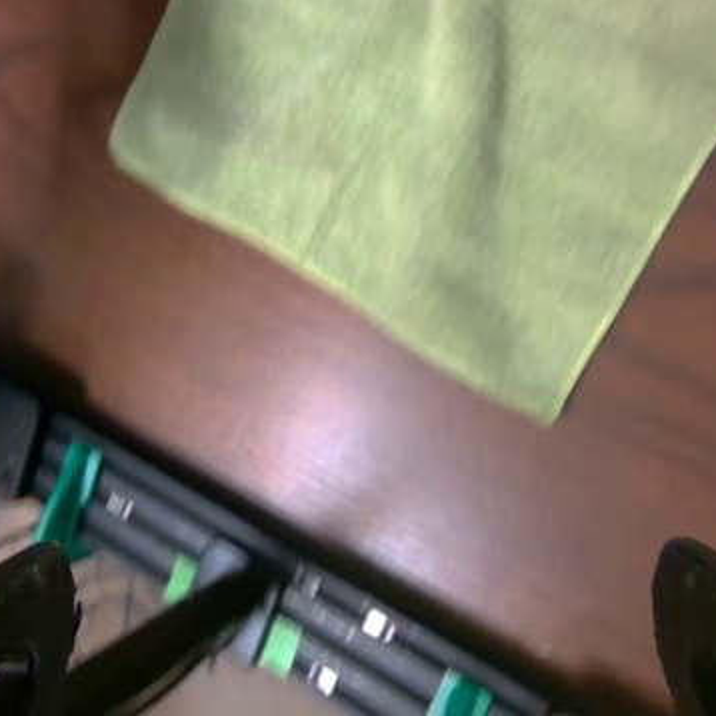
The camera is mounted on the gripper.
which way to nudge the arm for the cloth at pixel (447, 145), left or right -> Right for the cloth at pixel (447, 145).
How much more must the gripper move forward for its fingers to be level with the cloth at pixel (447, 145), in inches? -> Around 9.7 in to go.
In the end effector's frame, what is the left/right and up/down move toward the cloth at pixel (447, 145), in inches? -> Move 1.6 in right and 1.3 in up.
